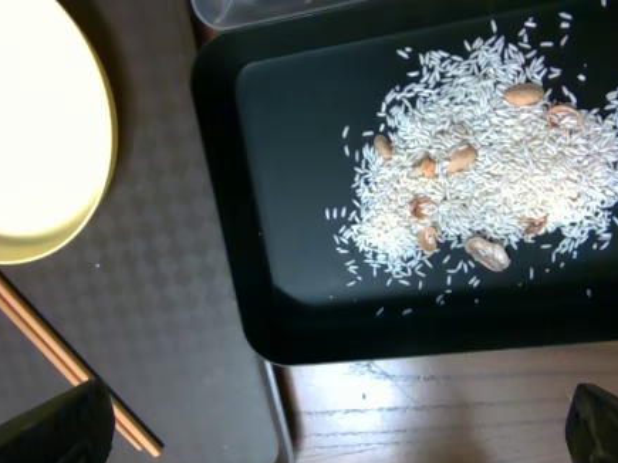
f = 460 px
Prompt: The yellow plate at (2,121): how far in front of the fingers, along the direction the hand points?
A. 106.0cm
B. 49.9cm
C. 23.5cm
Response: C. 23.5cm

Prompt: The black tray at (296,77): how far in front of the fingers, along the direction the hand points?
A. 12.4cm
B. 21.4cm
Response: B. 21.4cm

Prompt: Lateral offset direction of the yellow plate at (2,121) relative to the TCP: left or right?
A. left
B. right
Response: A. left

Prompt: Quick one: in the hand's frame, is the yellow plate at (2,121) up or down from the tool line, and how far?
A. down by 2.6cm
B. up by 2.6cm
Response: B. up by 2.6cm

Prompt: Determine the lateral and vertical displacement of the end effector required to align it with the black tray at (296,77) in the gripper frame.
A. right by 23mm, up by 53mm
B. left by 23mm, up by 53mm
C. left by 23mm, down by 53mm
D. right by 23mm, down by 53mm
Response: B. left by 23mm, up by 53mm

